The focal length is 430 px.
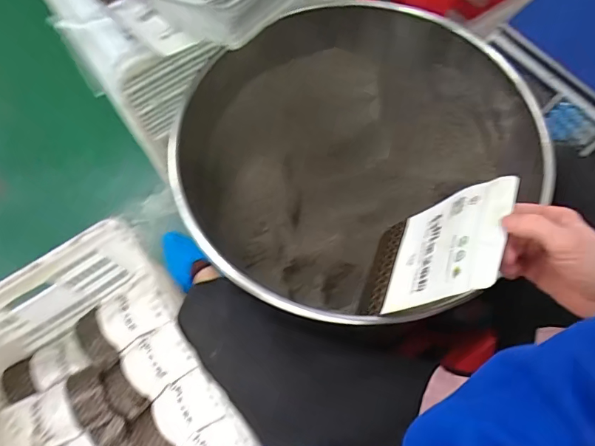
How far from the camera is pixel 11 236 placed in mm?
1105

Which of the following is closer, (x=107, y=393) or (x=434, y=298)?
(x=434, y=298)

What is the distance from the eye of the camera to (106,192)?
108.7 centimetres

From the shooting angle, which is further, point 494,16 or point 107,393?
point 494,16

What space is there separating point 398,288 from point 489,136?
40.4cm

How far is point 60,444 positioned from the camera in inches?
32.23

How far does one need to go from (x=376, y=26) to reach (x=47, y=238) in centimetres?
95.1

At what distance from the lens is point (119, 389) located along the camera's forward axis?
87.1 centimetres

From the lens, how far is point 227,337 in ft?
1.707

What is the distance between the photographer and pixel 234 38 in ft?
1.920

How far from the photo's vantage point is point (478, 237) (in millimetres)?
415

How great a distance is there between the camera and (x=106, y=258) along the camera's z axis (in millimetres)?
844

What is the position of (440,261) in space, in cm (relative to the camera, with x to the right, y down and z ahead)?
(15.0, 4.0, 45.5)

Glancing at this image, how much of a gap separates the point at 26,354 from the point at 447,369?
0.898m

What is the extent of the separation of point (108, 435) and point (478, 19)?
1222mm

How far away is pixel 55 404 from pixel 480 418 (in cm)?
84.5

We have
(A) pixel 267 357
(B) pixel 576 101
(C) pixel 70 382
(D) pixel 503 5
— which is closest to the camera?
(A) pixel 267 357

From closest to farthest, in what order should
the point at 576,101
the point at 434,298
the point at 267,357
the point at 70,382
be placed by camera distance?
the point at 434,298, the point at 267,357, the point at 576,101, the point at 70,382

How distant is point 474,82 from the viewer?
786 millimetres

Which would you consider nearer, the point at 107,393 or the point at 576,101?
the point at 576,101

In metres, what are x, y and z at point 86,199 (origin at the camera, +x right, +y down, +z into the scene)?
(-0.532, -0.061, 1.093)

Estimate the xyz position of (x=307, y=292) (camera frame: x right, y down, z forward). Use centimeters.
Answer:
(1.8, 12.0, 74.4)

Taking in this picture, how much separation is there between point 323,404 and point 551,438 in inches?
12.35
